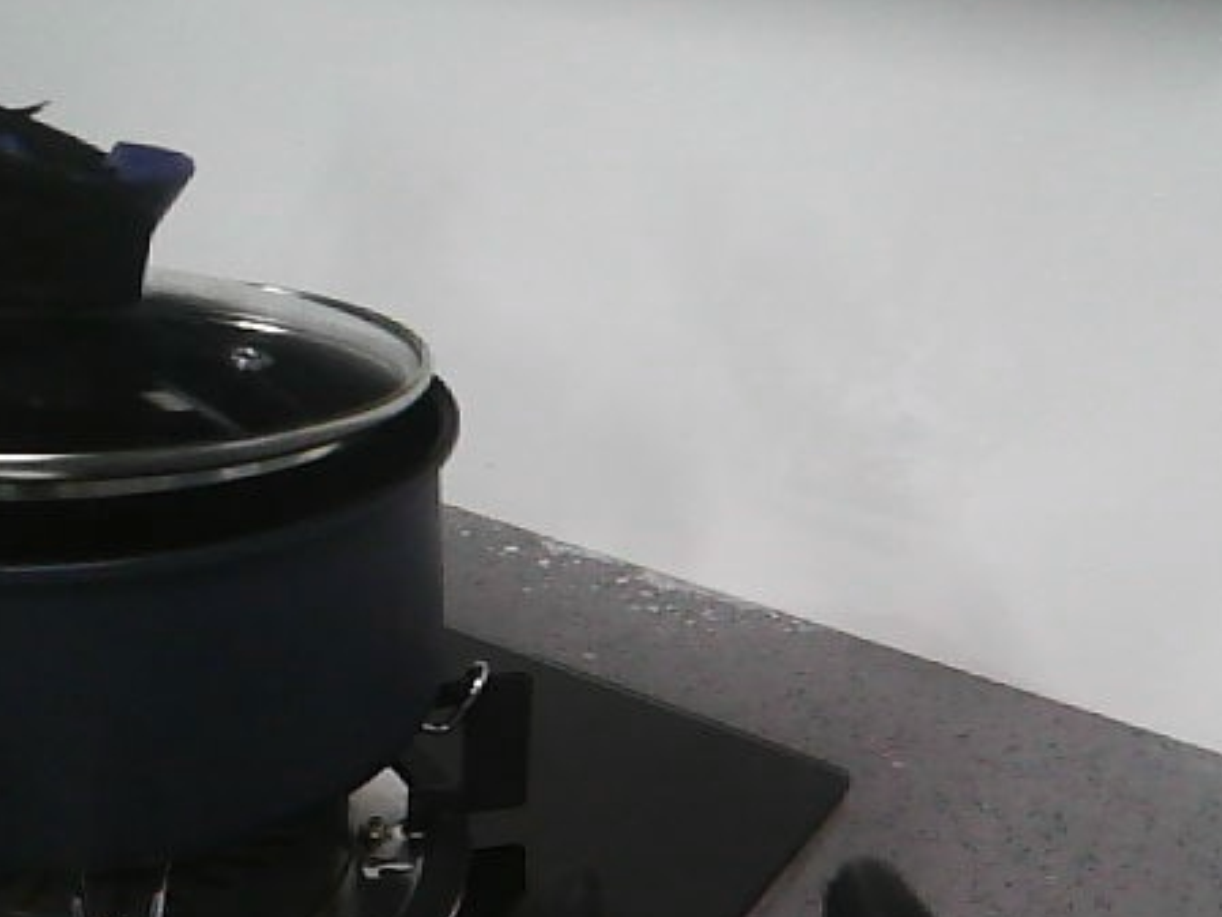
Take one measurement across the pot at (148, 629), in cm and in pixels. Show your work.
Real span ~ 14.8 cm
Opposite edges: (152, 281), (152, 861)
Span in pixels = 861 - 281 = 580 px
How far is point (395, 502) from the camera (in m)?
0.307
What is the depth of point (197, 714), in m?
0.288
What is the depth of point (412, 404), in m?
0.334
